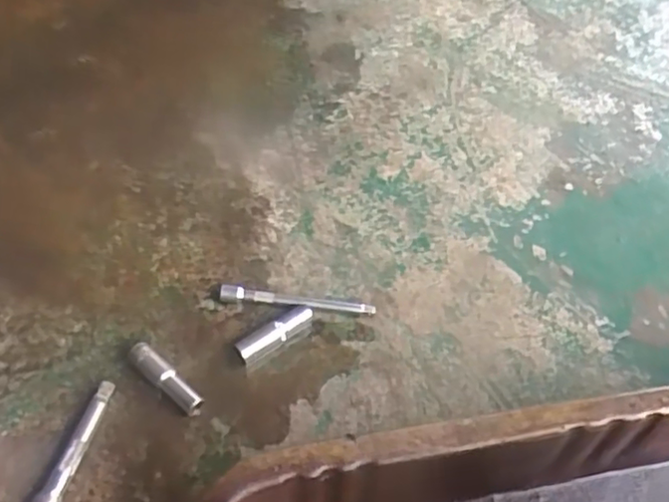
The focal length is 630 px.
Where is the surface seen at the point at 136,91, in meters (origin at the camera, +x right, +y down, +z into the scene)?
(-0.262, -0.213, 0.857)

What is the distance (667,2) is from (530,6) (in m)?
0.26

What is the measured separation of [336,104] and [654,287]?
1.462 feet

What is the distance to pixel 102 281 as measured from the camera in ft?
2.12

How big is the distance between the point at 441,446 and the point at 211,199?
396mm

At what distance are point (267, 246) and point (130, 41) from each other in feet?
1.43

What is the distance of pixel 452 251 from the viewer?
68.6 centimetres

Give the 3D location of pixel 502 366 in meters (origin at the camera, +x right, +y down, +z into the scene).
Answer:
(0.160, 0.110, 0.596)

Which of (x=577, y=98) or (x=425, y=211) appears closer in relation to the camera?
(x=425, y=211)

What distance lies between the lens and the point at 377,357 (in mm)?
596

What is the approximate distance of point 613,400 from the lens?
1.510 feet

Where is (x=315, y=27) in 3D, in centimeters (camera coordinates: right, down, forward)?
(-2.8, -33.2, 94.3)

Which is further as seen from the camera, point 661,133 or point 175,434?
point 661,133

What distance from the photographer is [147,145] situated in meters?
0.76

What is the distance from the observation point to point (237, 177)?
0.73m

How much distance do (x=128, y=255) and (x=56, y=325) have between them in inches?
3.81

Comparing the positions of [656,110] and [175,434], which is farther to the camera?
[656,110]

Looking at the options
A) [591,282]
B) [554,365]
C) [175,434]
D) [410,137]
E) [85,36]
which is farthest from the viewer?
[85,36]

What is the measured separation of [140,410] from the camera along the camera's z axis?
548 millimetres

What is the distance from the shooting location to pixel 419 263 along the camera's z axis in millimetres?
669

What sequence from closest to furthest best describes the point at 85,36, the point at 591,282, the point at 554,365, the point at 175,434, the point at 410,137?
the point at 175,434 < the point at 554,365 < the point at 591,282 < the point at 410,137 < the point at 85,36

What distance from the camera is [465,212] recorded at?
2.373ft

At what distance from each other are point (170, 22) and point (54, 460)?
0.69 metres
